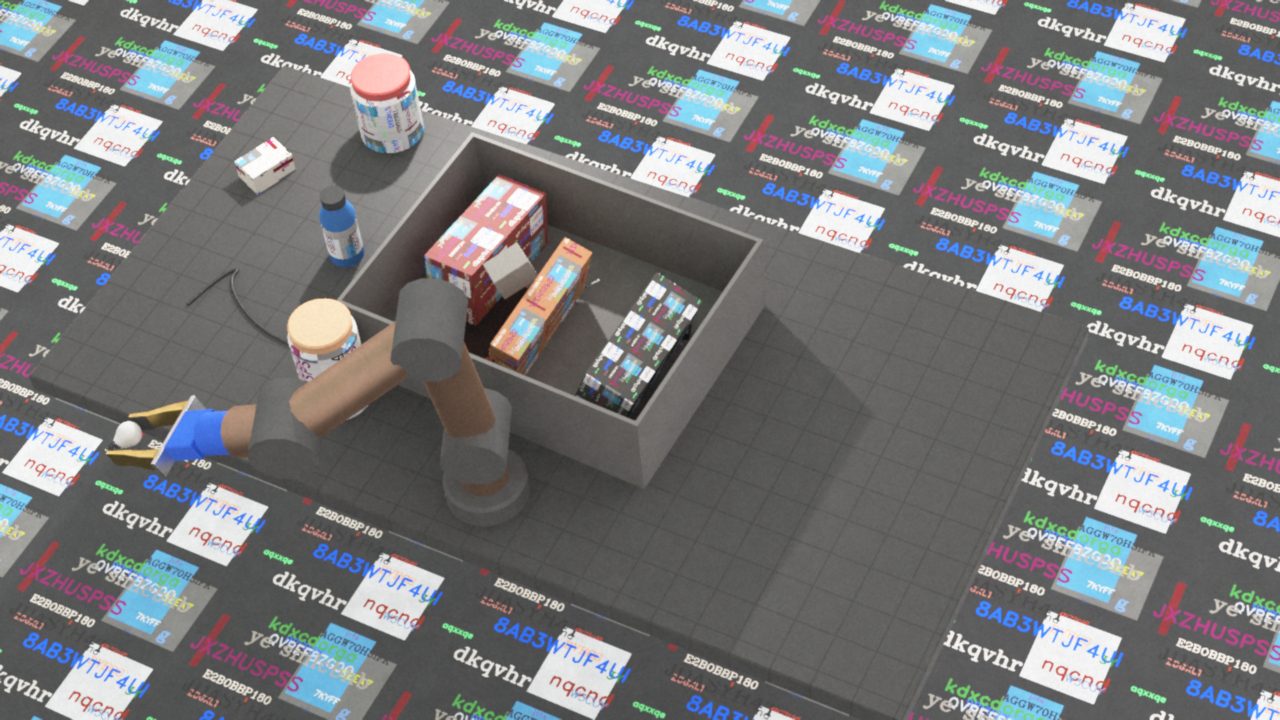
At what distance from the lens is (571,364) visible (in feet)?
8.541

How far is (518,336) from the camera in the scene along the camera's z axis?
2.517 m

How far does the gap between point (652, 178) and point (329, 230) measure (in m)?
1.149

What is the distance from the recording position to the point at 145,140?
12.718ft

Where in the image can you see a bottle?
(340, 228)

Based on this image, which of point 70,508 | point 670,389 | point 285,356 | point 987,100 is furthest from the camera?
point 987,100

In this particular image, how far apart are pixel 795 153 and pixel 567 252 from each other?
1250 millimetres

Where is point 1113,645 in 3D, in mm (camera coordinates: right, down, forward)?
(673, 406, 3124)

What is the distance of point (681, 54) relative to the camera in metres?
3.923

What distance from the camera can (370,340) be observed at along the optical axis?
7.447 ft

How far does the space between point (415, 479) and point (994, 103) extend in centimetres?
165.3

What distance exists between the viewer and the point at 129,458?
2.405 meters

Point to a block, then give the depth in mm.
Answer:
[510, 270], 2545 mm

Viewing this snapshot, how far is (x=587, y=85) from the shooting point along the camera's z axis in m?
3.890

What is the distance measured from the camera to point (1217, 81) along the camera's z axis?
149.44 inches

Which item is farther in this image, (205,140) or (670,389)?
(205,140)

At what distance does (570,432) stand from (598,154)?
1.375m

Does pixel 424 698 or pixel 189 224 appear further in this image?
pixel 424 698

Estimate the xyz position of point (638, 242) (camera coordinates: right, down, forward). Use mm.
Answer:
(-2, -143, 2672)
